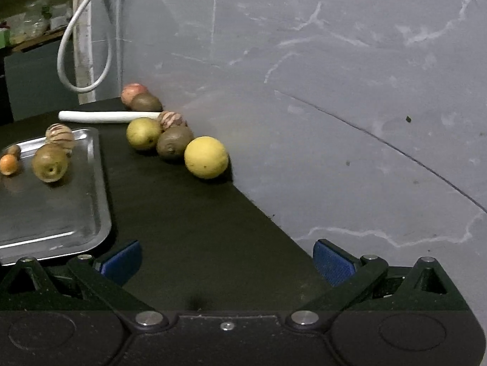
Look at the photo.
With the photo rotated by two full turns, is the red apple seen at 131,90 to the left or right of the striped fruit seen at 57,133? right
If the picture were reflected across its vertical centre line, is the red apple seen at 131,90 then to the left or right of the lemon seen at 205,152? right
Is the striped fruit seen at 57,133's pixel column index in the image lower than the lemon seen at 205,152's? yes
